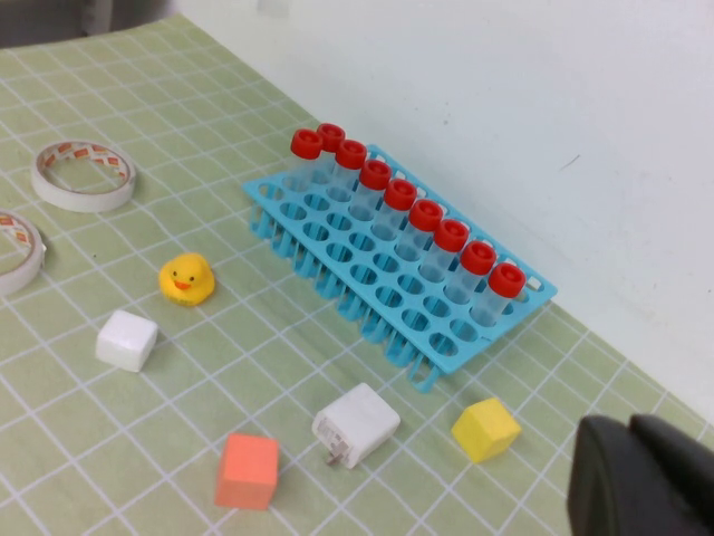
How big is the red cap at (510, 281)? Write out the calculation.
Real size ≈ 2.8 cm
Endpoints: (492, 271), (521, 288)
Size in pixels = √((521 − 492)² + (288 − 271)²) = 34 px
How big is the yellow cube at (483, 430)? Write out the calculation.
Real size ≈ 4.8 cm
Endpoints: (462, 447), (508, 412)
Size in pixels = √((508 − 462)² + (447 − 412)²) = 58 px
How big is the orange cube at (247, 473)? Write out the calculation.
Real size ≈ 4.8 cm
Endpoints: (243, 507), (253, 435)
Size in pixels = √((253 − 243)² + (507 − 435)²) = 73 px
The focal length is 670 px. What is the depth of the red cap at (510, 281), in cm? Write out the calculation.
Depth = focal length × real size / size in pixels = 670 × 2.8 / 34 = 55.2 cm
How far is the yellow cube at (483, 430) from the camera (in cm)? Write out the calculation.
Depth = focal length × real size / size in pixels = 670 × 4.8 / 58 = 55.4 cm
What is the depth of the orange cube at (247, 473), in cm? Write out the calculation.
Depth = focal length × real size / size in pixels = 670 × 4.8 / 73 = 44.1 cm
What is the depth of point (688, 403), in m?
0.70
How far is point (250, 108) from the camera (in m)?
0.88
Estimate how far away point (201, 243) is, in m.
0.66
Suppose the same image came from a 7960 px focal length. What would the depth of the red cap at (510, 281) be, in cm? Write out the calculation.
Depth = focal length × real size / size in pixels = 7960 × 2.8 / 34 = 655.5 cm
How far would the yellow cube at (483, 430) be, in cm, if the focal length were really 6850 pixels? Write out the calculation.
Depth = focal length × real size / size in pixels = 6850 × 4.8 / 58 = 566.9 cm
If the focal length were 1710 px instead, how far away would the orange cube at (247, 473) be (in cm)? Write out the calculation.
Depth = focal length × real size / size in pixels = 1710 × 4.8 / 73 = 112.4 cm
